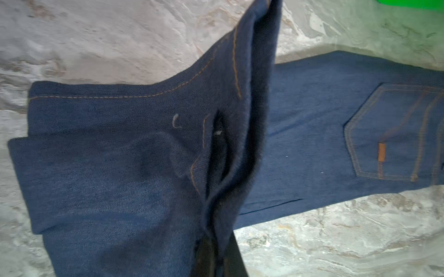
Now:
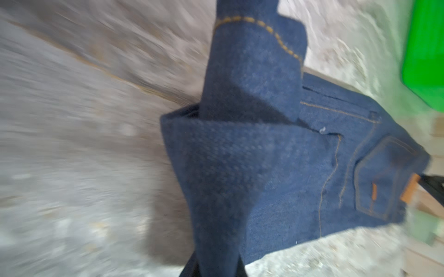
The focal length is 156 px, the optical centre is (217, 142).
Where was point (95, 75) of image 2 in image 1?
out of view
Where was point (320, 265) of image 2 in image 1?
[267, 245]
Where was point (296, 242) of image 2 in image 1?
hidden
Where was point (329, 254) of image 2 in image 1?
[281, 234]
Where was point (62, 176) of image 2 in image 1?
out of view
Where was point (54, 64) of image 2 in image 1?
out of view
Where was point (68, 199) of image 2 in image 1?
out of view
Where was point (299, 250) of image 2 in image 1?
hidden
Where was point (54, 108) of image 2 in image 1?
out of view
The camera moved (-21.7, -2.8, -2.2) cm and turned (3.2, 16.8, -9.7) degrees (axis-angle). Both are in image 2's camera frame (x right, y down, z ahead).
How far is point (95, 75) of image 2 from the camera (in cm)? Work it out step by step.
In image 1: out of view, so can't triangulate
Depth ≈ 12.6 cm
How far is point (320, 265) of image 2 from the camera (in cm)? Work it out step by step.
In image 1: (267, 245)
Lens distortion: small, but non-square pixels can throw off triangulation
Depth ≈ 29.4 cm
